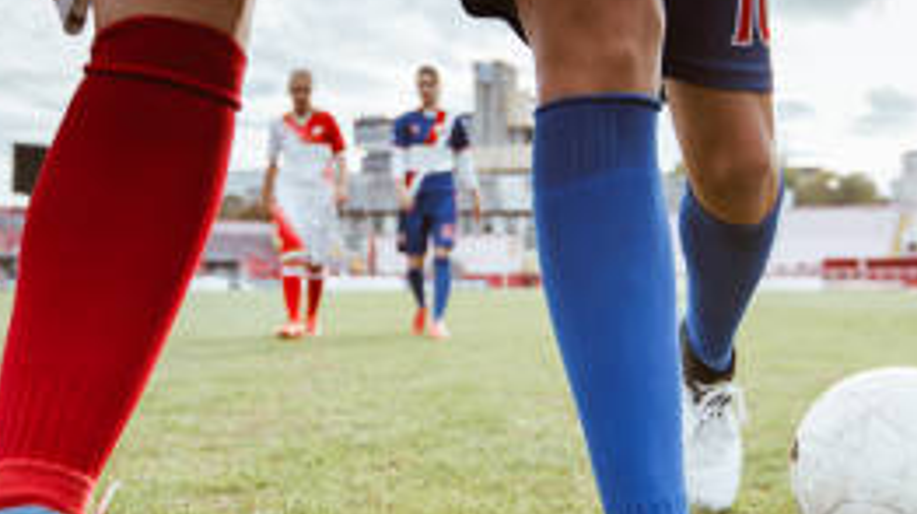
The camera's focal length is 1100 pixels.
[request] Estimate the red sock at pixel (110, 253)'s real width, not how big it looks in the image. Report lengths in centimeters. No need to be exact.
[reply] 12
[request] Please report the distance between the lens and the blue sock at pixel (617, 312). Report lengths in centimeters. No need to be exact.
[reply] 80
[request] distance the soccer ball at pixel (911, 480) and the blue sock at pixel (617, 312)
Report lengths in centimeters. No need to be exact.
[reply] 36
